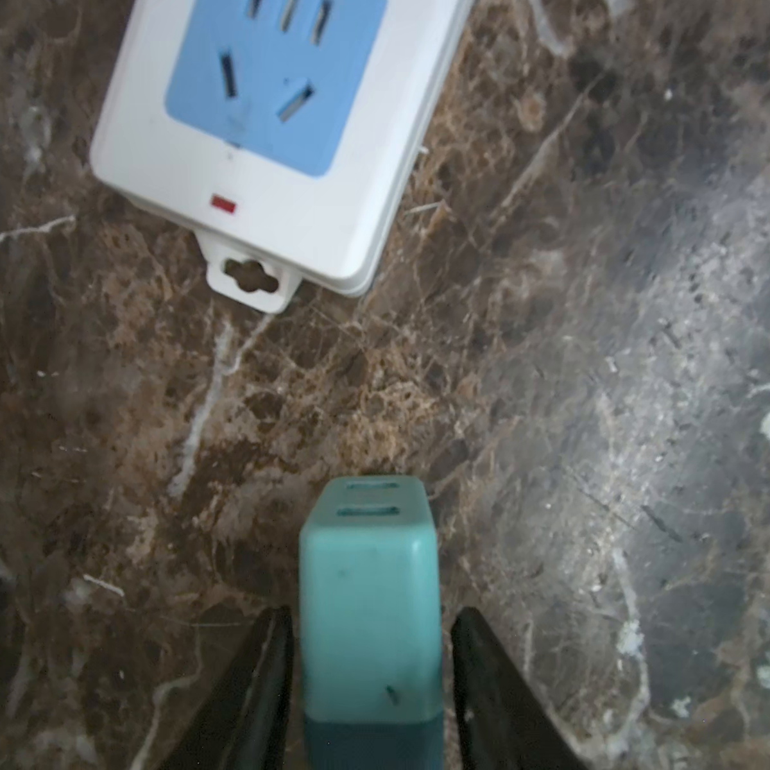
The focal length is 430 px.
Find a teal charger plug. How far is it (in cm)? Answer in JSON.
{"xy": [369, 549], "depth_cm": 7.7}
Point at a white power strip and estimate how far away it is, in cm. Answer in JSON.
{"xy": [270, 102], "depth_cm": 8.1}
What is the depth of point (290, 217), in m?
0.082
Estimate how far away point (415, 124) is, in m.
0.084
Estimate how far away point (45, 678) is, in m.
0.126
